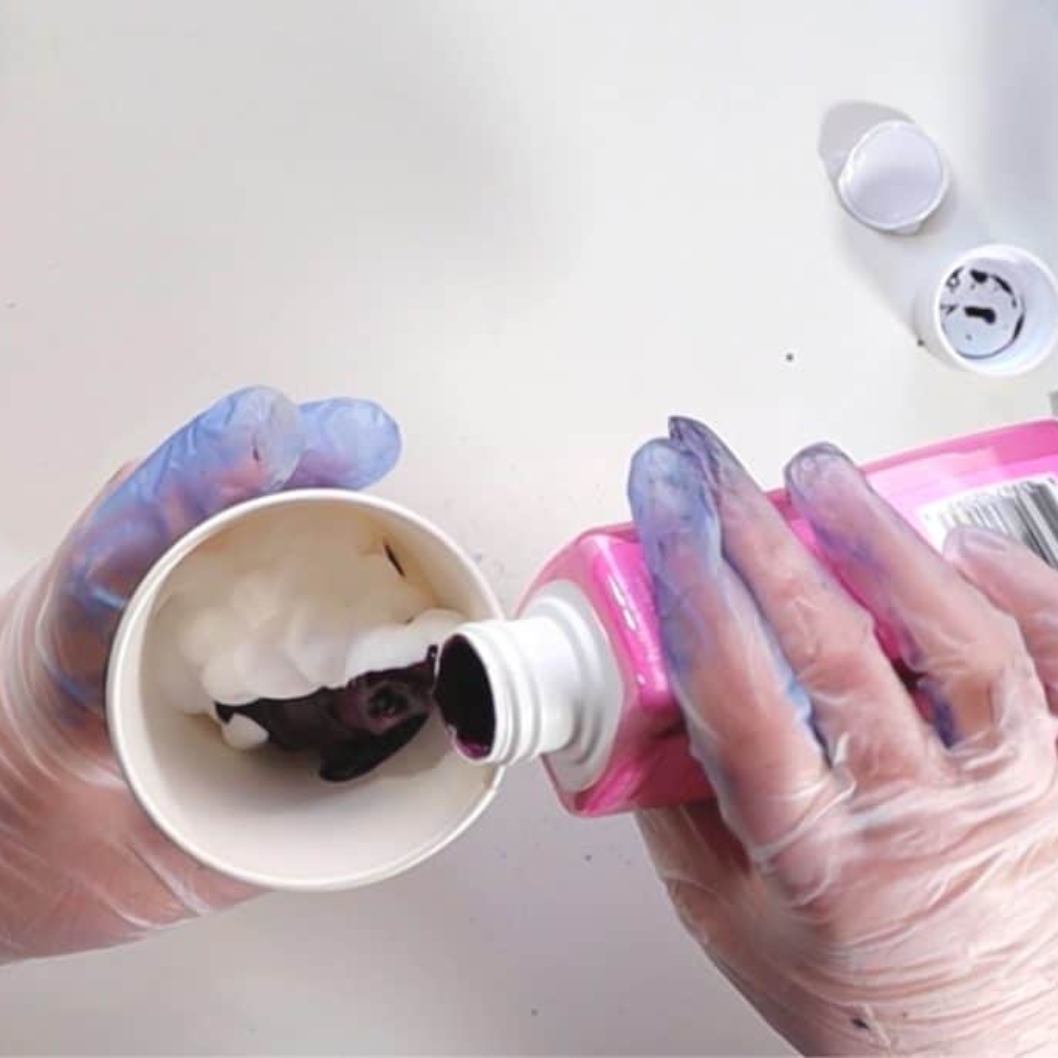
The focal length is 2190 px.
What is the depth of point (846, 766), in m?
0.475
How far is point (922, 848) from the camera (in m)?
0.481
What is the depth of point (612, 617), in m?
0.458
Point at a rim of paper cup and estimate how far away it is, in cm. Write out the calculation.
Position in the image: (143, 615)
Edge pixels: (250, 502), (310, 891)
Size in the image = sqrt((310 - 250)^2 + (891 - 502)^2) = 394 px
True size ≈ 8.1 cm
Depth = focal length * true size / size in the image = 2190 * 8.1 / 394 = 45.0 cm
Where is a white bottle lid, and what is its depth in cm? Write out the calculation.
Position in the image: (893, 178)
Edge pixels: (871, 226), (914, 126)
Size in the image = sqrt((914 - 871)^2 + (226 - 126)^2) = 109 px
True size ≈ 3.4 cm
Depth = focal length * true size / size in the image = 2190 * 3.4 / 109 = 68.3 cm
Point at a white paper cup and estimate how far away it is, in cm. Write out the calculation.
Position in the image: (276, 784)
Edge pixels: (256, 882), (358, 494)
Size in the image = sqrt((358 - 256)^2 + (882 - 494)^2) = 401 px
True size ≈ 8.5 cm
Depth = focal length * true size / size in the image = 2190 * 8.5 / 401 = 46.4 cm
